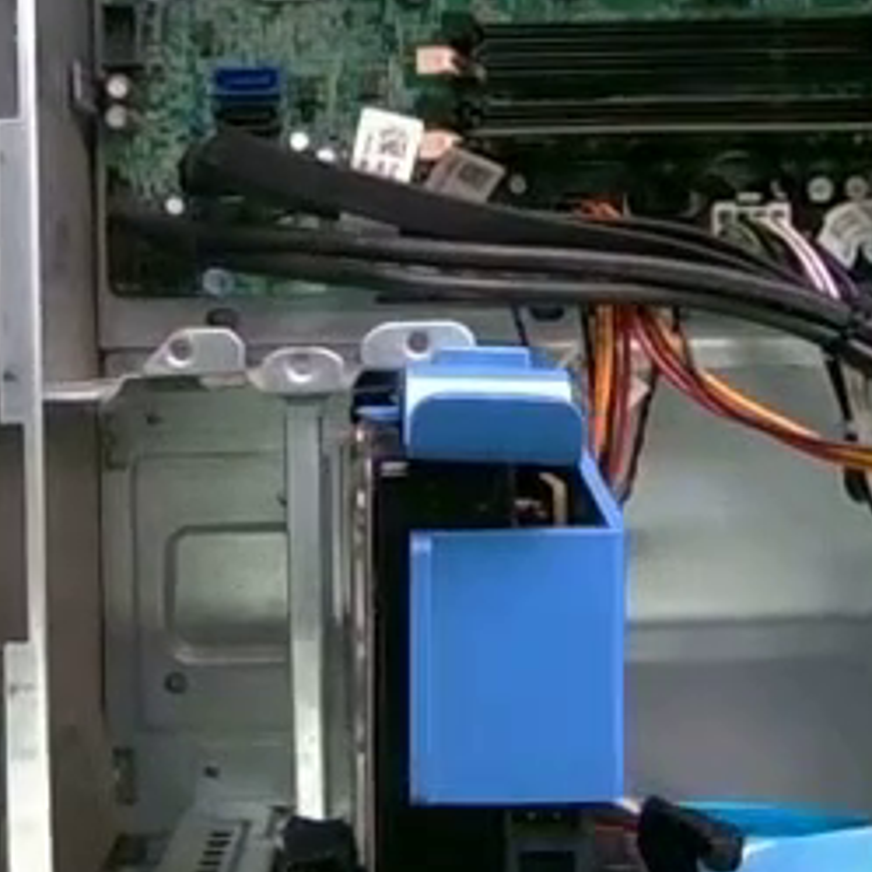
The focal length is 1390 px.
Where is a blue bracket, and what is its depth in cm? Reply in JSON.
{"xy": [513, 604], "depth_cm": 12.7}
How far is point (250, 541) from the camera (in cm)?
36.3
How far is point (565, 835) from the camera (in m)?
0.131
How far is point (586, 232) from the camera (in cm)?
28.6
